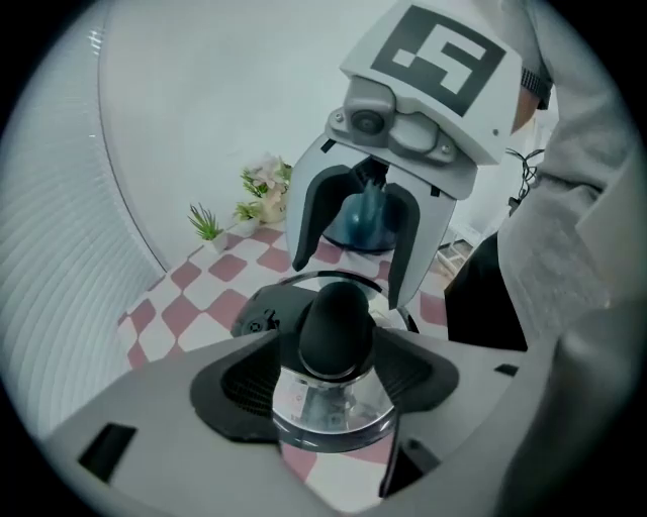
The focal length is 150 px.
measured depth of the surface at x=402, y=288: 4.5 inches.
closer to camera (the surface at x=238, y=217 vs the knob near x=337, y=326): The knob near x=337, y=326.
the surface at x=355, y=177 to the surface at x=403, y=275 straight line: 3.5 inches.
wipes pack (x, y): Wipes pack not visible.
